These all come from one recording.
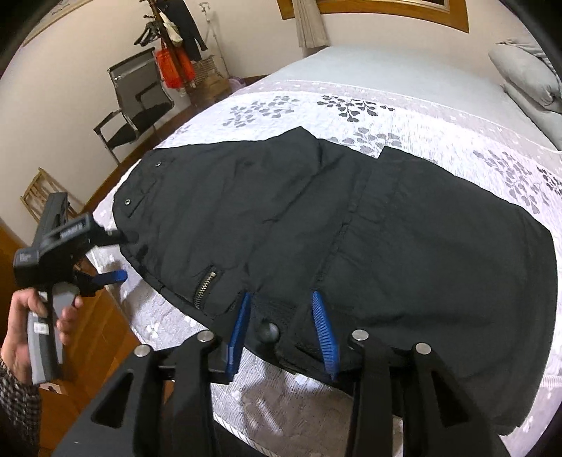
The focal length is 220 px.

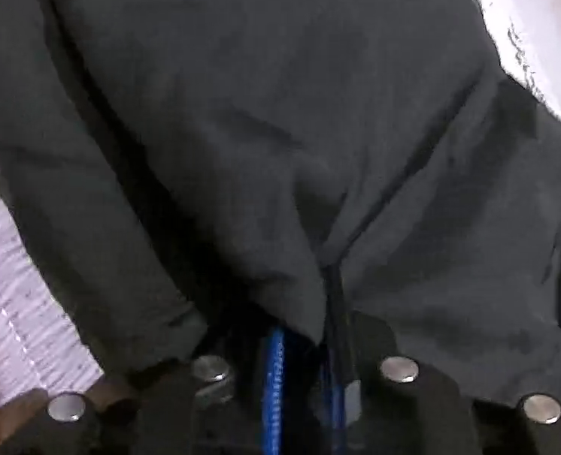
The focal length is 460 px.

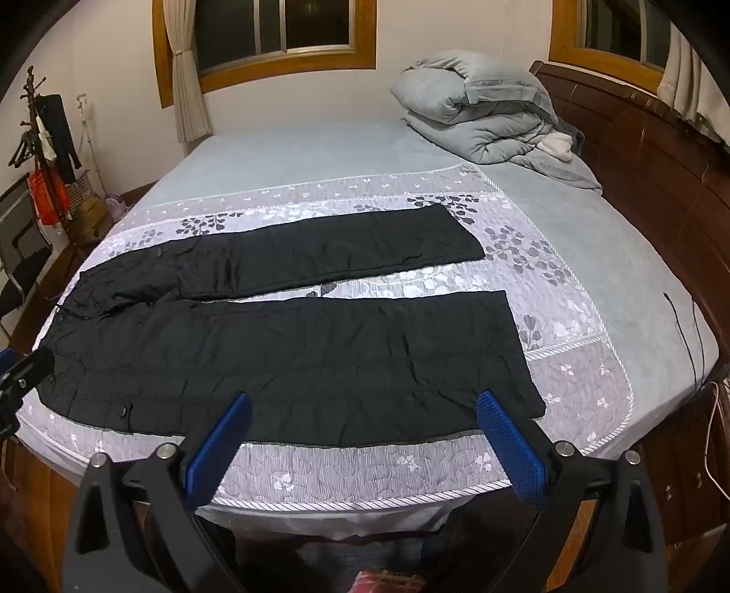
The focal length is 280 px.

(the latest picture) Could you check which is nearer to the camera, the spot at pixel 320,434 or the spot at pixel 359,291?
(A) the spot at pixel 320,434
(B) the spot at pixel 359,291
(A) the spot at pixel 320,434
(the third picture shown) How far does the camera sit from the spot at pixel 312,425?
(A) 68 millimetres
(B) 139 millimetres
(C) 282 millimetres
(C) 282 millimetres
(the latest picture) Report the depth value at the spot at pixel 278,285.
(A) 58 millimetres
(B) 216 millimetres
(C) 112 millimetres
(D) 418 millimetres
(D) 418 millimetres
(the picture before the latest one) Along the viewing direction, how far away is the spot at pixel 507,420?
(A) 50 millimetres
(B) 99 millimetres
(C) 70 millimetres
(C) 70 millimetres
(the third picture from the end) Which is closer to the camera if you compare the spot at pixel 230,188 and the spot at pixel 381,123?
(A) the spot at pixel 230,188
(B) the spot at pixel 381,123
(A) the spot at pixel 230,188
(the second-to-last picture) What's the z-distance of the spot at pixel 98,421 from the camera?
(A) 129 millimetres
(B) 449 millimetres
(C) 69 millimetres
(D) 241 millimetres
(C) 69 millimetres
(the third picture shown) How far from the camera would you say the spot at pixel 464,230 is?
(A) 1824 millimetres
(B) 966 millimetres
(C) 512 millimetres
(C) 512 millimetres
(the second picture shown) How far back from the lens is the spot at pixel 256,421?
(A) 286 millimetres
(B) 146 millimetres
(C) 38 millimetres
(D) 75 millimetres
(D) 75 millimetres
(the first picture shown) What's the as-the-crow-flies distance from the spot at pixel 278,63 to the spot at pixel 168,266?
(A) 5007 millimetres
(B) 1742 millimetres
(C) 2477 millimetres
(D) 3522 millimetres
(C) 2477 millimetres
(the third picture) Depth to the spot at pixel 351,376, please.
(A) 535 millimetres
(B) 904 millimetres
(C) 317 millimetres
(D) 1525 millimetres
(C) 317 millimetres
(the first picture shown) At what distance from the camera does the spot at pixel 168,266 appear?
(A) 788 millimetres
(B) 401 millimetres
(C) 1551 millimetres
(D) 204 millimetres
(D) 204 millimetres
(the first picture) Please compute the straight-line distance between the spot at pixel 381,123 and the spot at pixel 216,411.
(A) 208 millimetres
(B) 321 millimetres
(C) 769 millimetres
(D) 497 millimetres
(D) 497 millimetres
